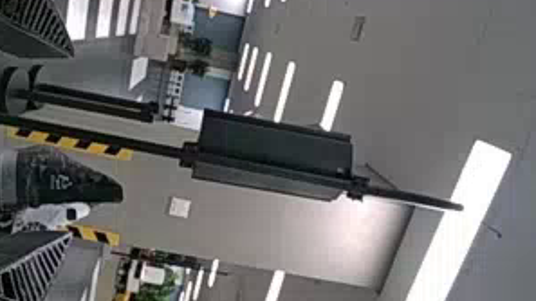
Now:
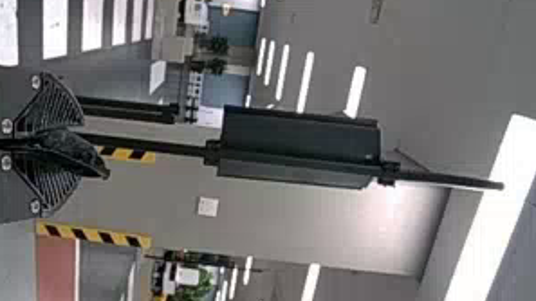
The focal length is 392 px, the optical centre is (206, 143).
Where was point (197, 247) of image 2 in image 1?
[165, 248]
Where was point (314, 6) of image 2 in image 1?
[299, 17]
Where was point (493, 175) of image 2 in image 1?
[454, 196]
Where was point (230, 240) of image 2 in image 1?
[199, 243]
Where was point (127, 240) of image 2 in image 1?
[95, 235]
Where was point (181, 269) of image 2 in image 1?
[147, 267]
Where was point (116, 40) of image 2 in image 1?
[100, 33]
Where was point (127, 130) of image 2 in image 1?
[103, 125]
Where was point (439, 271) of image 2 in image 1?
[397, 285]
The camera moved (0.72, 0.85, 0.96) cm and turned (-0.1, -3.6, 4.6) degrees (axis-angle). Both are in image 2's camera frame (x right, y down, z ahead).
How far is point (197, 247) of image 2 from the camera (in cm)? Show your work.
Same point in image 1: (165, 248)
Lens distortion: small
Corrected for the turn = (165, 248) rotated by (0.1, 3.6, -4.6) degrees = (198, 249)
Disparity in y = 249 - 247 = 2 px, too small to triangulate
Estimated depth ≈ 258.8 cm
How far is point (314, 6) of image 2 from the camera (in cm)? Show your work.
Same point in image 1: (299, 17)
Lens distortion: small
Corrected for the turn = (299, 17) rotated by (0.1, 3.6, -4.6) degrees = (315, 6)
Disparity in x = 315 - 314 = 1 px, too small to triangulate
Estimated depth ≈ 627.9 cm
